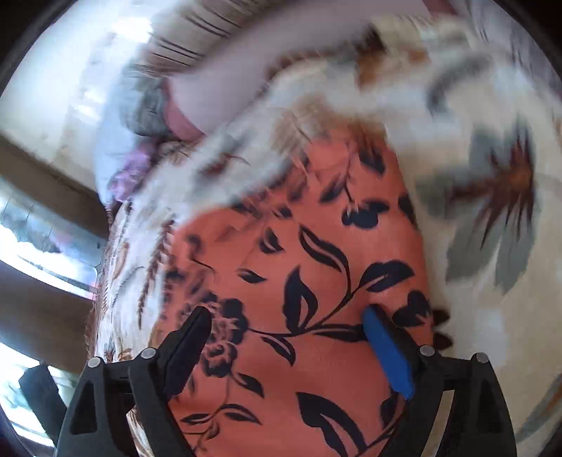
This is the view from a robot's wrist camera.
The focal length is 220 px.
the point at 126,124 observed depth (millimetres):
417
measured depth of the point at 408,237 (millimetres):
103
the point at 416,257 distance to camera (millimetres):
99
farther of the point at 377,219 and the point at 262,236:
point at 262,236
viewer distance to the point at 116,135 (millimetres):
460
camera-to-point at 406,280 distance (millimetres):
94
real distance the point at 126,124 to the point at 116,135 (millimetres):
93
